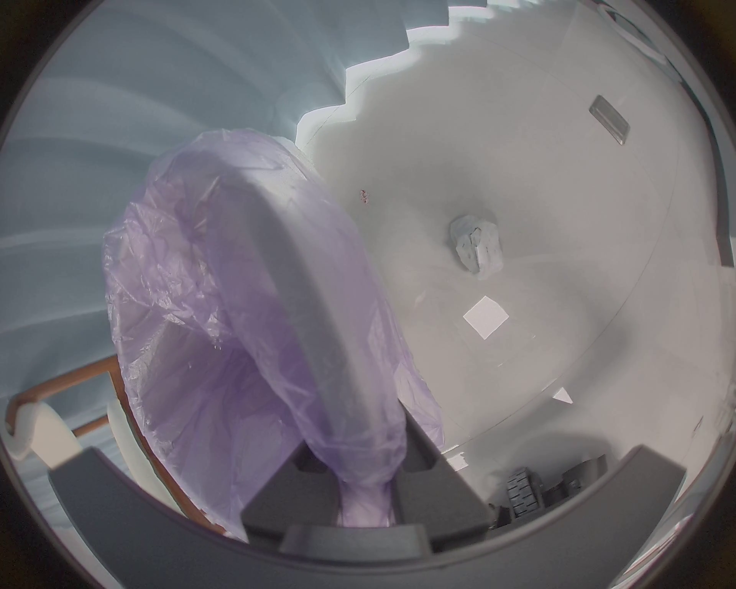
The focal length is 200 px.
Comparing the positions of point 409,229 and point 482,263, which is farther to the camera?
point 409,229

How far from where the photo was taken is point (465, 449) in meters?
0.388

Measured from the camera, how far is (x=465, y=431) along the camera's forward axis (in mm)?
385

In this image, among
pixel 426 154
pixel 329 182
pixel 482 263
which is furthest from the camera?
pixel 329 182

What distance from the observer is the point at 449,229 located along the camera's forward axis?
0.351m

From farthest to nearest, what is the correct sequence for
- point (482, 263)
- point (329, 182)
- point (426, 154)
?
point (329, 182)
point (426, 154)
point (482, 263)

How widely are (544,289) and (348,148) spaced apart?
0.514 m

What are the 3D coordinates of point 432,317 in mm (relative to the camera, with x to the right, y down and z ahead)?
(130, 44, 383)

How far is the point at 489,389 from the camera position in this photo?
1.178ft

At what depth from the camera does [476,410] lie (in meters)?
0.372

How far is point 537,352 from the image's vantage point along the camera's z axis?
0.318m

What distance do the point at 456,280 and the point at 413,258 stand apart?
9.5 centimetres

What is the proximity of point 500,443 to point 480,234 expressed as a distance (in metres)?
0.492

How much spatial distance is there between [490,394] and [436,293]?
0.255 meters

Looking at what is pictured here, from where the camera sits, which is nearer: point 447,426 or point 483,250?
point 483,250

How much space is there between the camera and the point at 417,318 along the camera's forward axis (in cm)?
39.3

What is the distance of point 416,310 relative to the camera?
1.285 ft

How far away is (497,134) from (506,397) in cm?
55.4

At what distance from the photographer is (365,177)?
1.281ft

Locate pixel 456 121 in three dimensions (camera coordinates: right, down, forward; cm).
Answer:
(18.7, -36.4, 30.9)

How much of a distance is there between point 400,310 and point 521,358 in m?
0.276

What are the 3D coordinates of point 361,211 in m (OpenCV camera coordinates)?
(-0.013, -0.179, 0.403)

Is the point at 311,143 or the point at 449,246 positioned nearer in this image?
the point at 449,246
